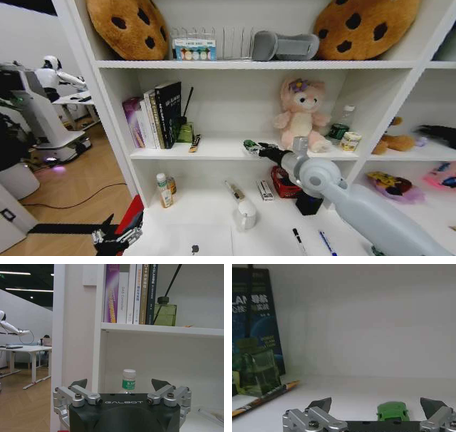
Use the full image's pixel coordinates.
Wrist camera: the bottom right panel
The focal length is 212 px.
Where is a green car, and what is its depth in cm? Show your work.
Pixel: (391, 411)
Edges: (377, 411), (408, 411)
Size in the image = 408 - 377 = 31 px
Physical size ≈ 3.7 cm
Depth = focal length · physical size / size in the image = 212 · 3.7 / 31 = 25.3 cm
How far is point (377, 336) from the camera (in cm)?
40.7
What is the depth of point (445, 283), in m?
0.330
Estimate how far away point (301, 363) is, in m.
0.517
